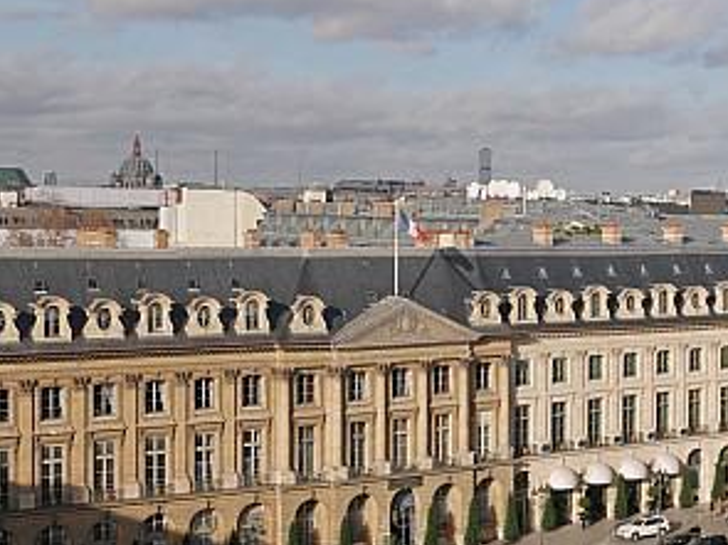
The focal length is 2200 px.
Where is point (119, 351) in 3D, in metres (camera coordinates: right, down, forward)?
(-7.86, 2.80, 84.22)

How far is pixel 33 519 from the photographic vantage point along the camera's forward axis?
3208 inches

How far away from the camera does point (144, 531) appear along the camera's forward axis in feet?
274

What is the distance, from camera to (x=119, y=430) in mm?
83574

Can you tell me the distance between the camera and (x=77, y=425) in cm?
8292

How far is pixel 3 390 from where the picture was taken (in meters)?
81.7

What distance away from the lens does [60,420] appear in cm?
8275

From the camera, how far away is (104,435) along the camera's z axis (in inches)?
3283

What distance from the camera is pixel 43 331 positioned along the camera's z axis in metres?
83.6

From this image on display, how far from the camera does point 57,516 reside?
269 feet
